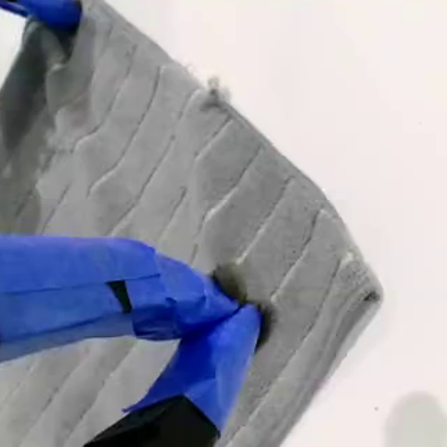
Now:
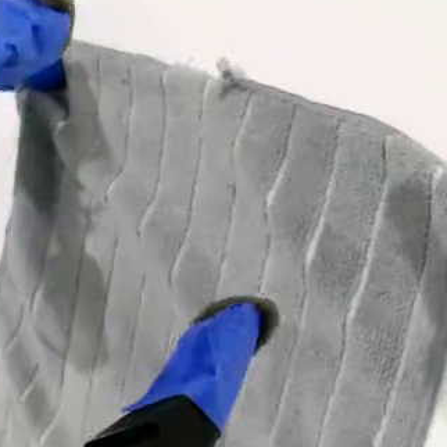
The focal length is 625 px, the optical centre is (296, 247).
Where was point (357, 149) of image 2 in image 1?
[295, 207]
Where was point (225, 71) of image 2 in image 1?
[213, 89]
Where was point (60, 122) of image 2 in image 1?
[57, 64]
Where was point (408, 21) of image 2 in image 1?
[376, 121]
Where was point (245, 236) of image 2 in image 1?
[177, 237]
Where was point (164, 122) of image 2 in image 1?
[147, 107]
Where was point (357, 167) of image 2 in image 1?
[290, 222]
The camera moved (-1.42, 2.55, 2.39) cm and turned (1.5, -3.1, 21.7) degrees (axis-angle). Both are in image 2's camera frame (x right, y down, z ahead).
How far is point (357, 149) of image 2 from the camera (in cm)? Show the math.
In image 1: (295, 207)
Lens distortion: small
Corrected for the turn = (295, 207) rotated by (-1.5, 3.1, -21.7) degrees = (316, 220)
Disparity in y = 220 − 149 = 71 px
Pixels from centre = 220 − 247 = -27 px
Depth = (focal length × move down − pixels from centre × move ahead) / disparity = (625 × 2.55 − (-27) × 2.39) / 71 = (1593.75 − (-64.53)) / 71 = 1658.28 / 71 = 23.4 cm
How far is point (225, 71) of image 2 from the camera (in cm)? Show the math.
In image 1: (213, 89)
Lens distortion: small
Corrected for the turn = (213, 89) rotated by (-1.5, 3.1, -21.7) degrees = (198, 142)
Disparity in y = 142 − 71 = 71 px
Pixels from centre = 142 − 247 = -105 px
Depth = (focal length × move down − pixels from centre × move ahead) / disparity = (625 × 2.55 − (-105) × 2.39) / 71 = (1593.75 − (-250.95)) / 71 = 1844.7 / 71 = 26.0 cm
